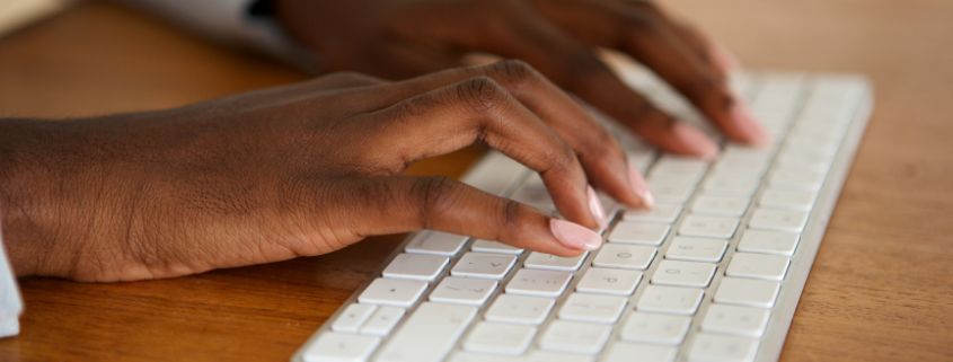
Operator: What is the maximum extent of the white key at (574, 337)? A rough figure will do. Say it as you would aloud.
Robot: Fifteen millimetres
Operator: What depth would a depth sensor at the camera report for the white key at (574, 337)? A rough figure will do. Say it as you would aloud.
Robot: Three hundred eighty-four millimetres
